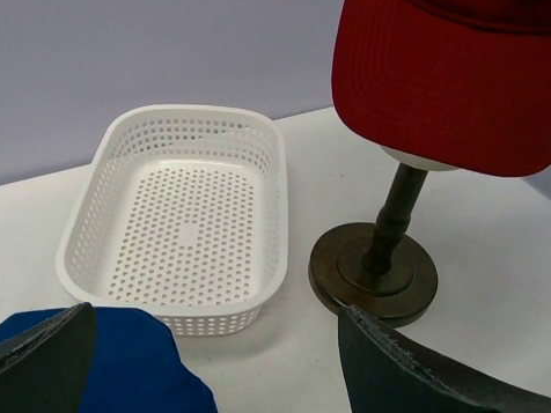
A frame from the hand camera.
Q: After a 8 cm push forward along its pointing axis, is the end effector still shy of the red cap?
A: Yes.
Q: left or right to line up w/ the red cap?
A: right
